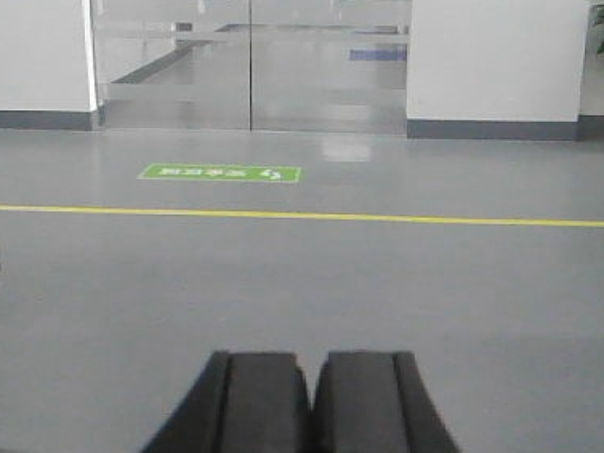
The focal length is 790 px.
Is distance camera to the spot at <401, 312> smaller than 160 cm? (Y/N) N
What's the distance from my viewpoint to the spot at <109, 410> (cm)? 179.2 cm
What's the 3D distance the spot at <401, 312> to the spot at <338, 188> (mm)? 1193 mm
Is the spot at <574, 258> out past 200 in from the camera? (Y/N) N
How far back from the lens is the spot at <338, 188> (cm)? 338.5 cm
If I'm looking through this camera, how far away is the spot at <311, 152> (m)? 3.941 m
